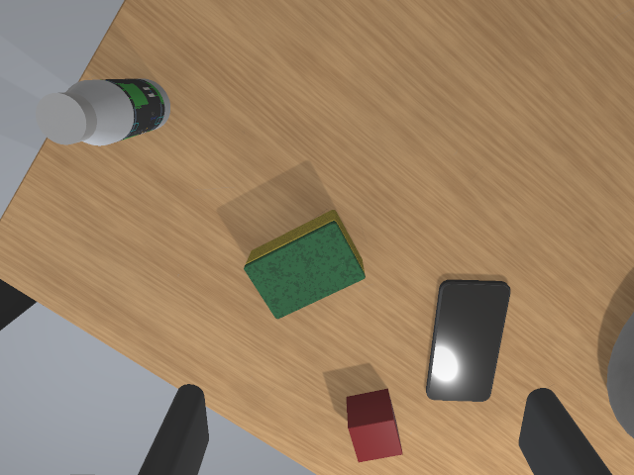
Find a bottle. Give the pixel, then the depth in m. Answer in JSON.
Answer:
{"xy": [103, 111], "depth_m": 0.283}

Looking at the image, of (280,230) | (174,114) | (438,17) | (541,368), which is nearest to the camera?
(438,17)

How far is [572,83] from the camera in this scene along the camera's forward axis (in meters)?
0.372

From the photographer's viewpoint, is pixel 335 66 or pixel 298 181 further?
pixel 298 181

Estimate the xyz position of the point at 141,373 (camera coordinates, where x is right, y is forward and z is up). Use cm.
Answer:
(-53.8, 135.8, -41.7)

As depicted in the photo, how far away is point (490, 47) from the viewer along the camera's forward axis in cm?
36.4

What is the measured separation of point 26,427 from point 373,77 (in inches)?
64.69

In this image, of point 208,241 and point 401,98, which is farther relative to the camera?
point 208,241

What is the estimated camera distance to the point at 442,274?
1.429 feet

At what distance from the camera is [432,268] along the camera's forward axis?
1.422 feet

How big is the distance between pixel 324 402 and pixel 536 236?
0.922 ft

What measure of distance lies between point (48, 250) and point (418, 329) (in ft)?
1.242

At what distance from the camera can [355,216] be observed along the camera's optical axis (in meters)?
0.417

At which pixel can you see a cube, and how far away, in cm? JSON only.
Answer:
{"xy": [372, 426], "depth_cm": 44.3}

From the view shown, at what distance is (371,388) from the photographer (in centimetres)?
48.5

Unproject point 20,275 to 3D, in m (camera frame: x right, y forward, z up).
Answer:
(-0.299, 0.447, -0.038)

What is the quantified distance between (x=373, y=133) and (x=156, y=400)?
129.4 centimetres

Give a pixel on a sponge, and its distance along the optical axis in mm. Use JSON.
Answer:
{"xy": [305, 264], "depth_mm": 391}

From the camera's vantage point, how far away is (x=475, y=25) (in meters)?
0.359

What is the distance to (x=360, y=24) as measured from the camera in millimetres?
360

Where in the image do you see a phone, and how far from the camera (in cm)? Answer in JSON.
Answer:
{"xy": [467, 339], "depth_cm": 45.1}
